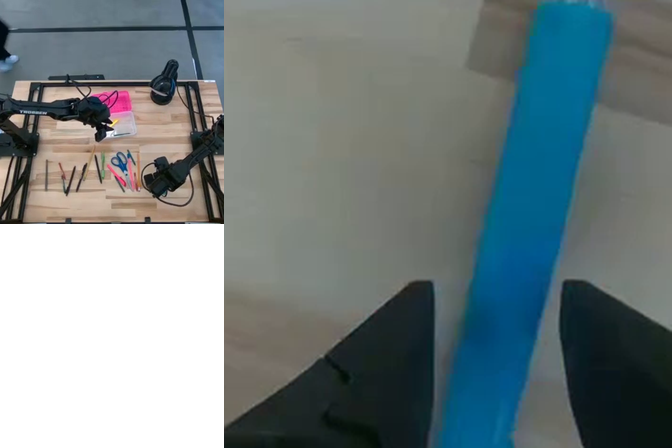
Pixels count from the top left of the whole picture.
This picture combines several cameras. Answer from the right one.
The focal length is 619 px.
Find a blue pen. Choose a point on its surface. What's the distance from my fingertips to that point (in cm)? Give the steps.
Where the fingertips would meet: at (500, 305), depth ≈ 10.9 cm
Blue pen: at (528, 196), depth ≈ 10.4 cm
Forward = object depth − fingertip depth = 10.4 − 10.9 = -0.5 cm
Right of the fingertips ≈ 0.4 cm
Down from the fingertips ≈ -1.9 cm
Total distance = √(forward² + right² + down²) = √((-0.5)² + 0.4² + (-1.9)²) = 2.0 cm
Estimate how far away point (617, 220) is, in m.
0.12
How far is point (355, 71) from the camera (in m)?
0.11
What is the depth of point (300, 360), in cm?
12.3
